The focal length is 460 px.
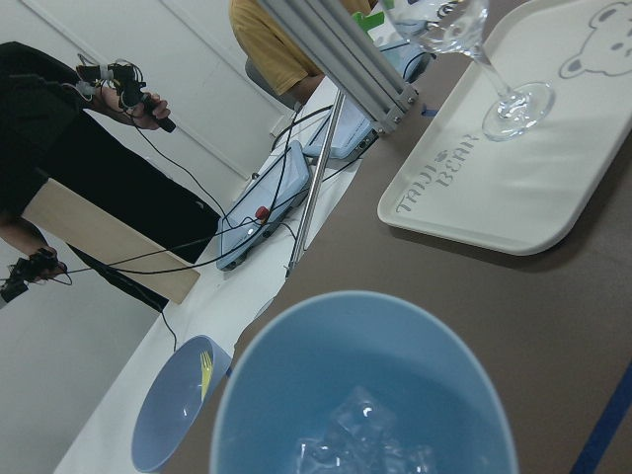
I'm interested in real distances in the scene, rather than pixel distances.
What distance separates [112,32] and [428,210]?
2066 mm

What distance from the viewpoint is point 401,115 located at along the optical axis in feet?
1.914

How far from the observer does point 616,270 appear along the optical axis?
286mm

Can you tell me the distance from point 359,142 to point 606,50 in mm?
471

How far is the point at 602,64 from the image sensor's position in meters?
0.389

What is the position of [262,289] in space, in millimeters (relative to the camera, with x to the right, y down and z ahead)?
(-99, 92, 839)

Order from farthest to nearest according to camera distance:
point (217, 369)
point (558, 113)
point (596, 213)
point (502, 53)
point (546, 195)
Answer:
point (217, 369)
point (502, 53)
point (558, 113)
point (546, 195)
point (596, 213)

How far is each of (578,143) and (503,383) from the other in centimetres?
19.9

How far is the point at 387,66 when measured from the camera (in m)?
0.563

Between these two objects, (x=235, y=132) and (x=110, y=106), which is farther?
(x=235, y=132)

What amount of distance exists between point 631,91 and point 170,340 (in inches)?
37.52

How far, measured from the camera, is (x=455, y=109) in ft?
1.681

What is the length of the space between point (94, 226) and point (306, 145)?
501 mm

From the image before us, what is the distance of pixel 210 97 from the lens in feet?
7.491

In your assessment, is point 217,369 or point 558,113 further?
point 217,369

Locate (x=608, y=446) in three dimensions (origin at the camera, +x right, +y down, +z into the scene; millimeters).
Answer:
(152, 108, 237)

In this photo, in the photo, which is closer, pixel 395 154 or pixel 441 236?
pixel 441 236

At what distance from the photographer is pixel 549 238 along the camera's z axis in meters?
0.320

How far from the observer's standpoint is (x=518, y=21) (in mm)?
520

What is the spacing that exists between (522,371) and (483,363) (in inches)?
1.14

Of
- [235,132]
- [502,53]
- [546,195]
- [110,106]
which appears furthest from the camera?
[235,132]

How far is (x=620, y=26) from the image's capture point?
1.313 feet

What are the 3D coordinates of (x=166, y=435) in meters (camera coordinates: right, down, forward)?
(-0.225, 0.295, 0.689)
